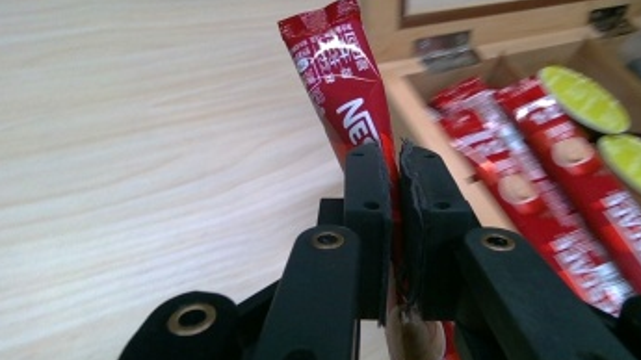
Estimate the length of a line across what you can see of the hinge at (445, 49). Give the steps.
Physical span ≈ 1.9 cm
Edges: (442, 36), (450, 70)
Apparent span = √((450 − 442)² + (70 − 36)²) = 35 px
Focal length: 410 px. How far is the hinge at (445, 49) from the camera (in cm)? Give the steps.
Distance = focal length × physical span ÷ apparent span = 410 × 1.9 ÷ 35 = 22.3 cm
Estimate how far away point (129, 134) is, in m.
0.25
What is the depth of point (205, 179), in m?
0.24
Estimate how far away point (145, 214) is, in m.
0.22
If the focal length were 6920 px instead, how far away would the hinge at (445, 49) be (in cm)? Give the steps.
Distance = focal length × physical span ÷ apparent span = 6920 × 1.9 ÷ 35 = 375.7 cm
